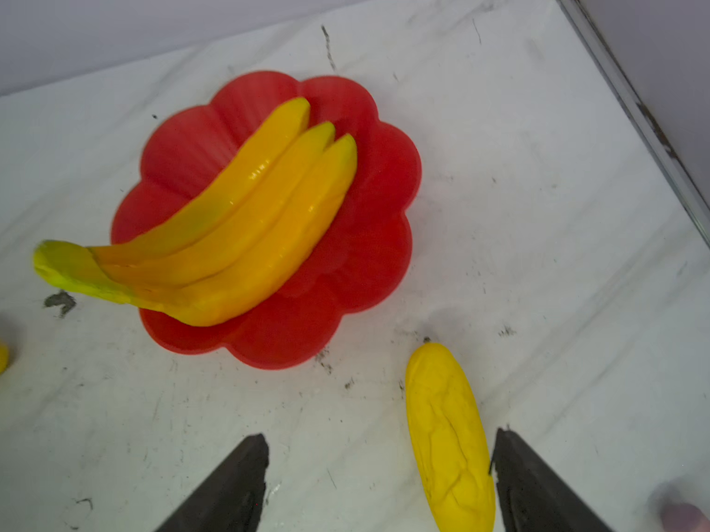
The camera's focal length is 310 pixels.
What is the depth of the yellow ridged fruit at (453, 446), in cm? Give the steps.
Physical size ≈ 4.7 cm
Opposite edges: (415, 456), (485, 439)
Apparent size = √((485 − 415)² + (456 − 439)²) = 72 px
Depth = focal length × physical size ÷ apparent size = 310 × 4.7 ÷ 72 = 20.2 cm
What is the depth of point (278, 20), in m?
0.399
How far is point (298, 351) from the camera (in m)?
0.219
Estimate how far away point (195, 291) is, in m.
0.229
